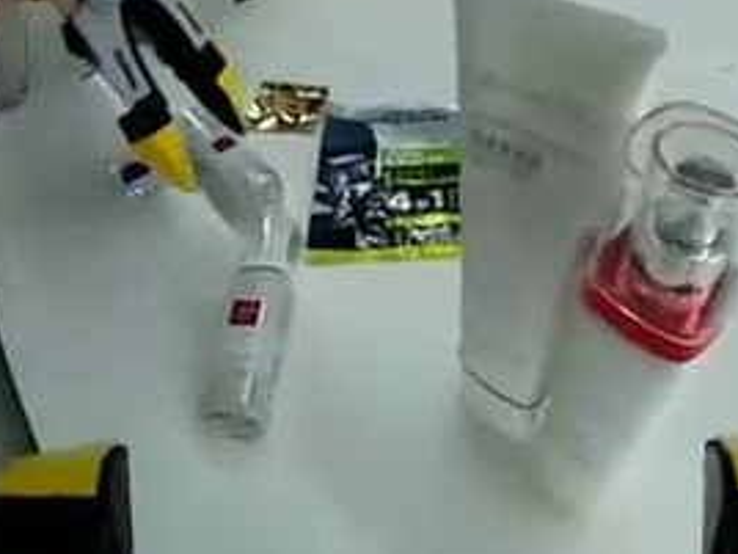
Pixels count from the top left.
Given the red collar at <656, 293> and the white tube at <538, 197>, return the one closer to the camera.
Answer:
red collar
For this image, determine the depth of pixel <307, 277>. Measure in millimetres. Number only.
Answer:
321
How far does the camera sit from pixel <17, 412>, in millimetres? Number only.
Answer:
274
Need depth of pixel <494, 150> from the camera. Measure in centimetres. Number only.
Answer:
15.3
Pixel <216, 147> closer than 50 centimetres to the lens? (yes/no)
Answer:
yes
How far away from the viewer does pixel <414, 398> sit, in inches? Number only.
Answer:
10.4
